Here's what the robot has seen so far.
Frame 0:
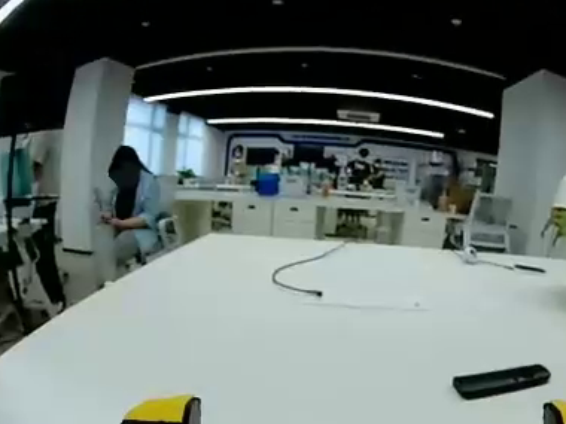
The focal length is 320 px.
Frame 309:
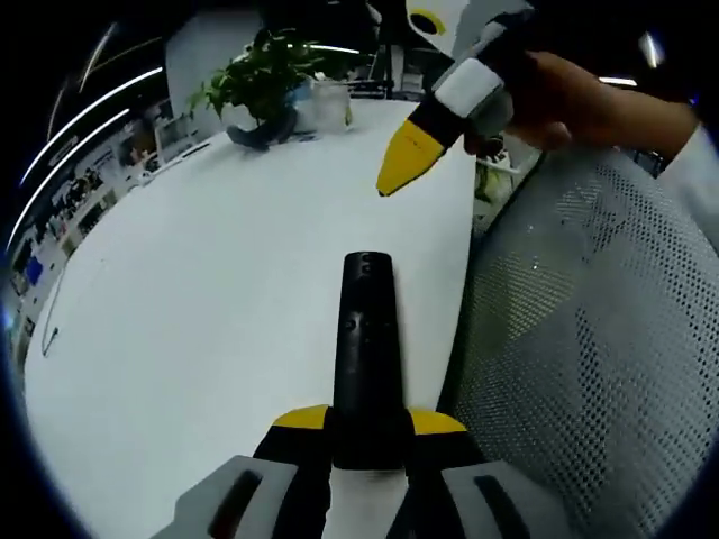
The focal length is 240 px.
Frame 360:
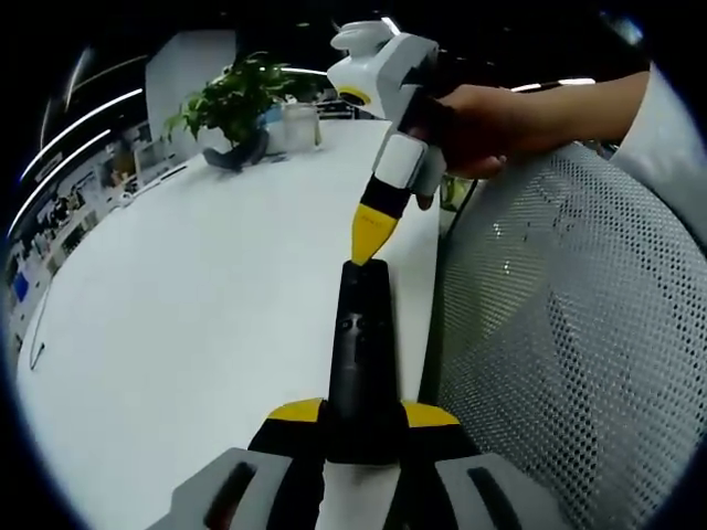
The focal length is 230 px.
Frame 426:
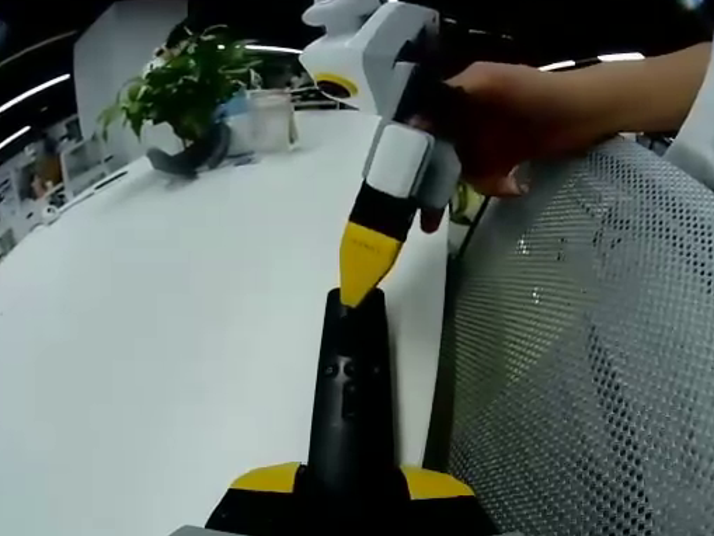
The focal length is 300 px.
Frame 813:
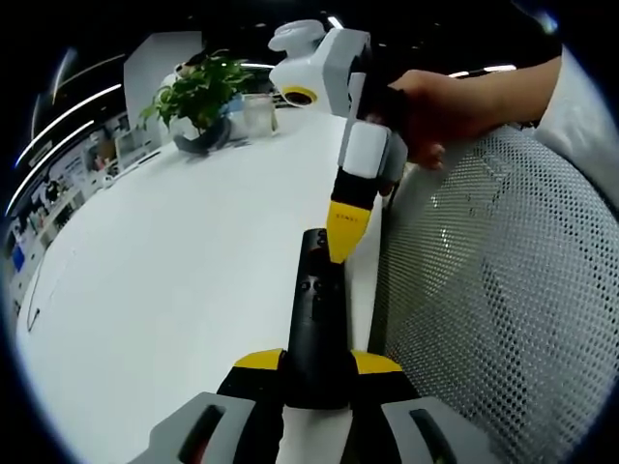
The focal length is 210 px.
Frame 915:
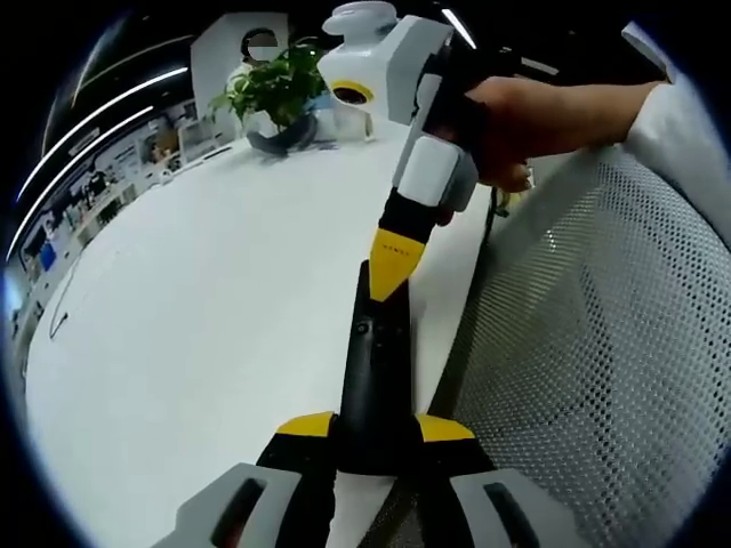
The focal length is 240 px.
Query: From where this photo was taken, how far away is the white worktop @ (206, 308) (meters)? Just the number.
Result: 0.173
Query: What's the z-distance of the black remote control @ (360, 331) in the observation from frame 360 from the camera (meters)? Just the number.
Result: 0.131
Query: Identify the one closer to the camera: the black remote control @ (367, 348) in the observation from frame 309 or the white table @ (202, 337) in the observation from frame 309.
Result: black remote control
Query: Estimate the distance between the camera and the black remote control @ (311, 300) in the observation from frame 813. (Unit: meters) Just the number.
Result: 0.125
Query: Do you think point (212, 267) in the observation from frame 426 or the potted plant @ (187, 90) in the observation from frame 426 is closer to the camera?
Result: point (212, 267) in the observation from frame 426
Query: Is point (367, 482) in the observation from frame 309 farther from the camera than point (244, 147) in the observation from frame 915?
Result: no
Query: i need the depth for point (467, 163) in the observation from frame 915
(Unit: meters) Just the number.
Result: 0.103
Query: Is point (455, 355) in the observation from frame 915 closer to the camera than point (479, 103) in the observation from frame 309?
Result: no
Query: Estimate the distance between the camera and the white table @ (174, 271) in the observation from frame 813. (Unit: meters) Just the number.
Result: 0.171
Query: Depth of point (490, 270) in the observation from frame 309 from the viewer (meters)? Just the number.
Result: 0.171
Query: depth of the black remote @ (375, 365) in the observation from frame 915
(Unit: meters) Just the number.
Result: 0.121
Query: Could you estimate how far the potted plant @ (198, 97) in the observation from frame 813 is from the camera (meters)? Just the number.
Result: 0.386
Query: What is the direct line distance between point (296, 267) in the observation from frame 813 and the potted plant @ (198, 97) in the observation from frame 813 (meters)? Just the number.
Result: 0.595
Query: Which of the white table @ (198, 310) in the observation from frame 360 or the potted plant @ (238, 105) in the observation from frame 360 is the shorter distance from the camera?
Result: white table
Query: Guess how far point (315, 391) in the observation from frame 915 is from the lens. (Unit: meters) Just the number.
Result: 0.132
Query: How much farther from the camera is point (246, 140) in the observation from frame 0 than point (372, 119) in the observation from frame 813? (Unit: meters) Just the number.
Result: 4.714
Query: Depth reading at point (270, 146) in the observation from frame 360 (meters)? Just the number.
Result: 0.495
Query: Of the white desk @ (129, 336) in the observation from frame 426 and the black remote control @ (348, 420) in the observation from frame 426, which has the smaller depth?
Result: black remote control
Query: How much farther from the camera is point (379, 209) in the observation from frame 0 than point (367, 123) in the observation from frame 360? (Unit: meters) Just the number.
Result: 1.618
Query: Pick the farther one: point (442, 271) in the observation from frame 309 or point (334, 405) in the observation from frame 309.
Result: point (442, 271) in the observation from frame 309
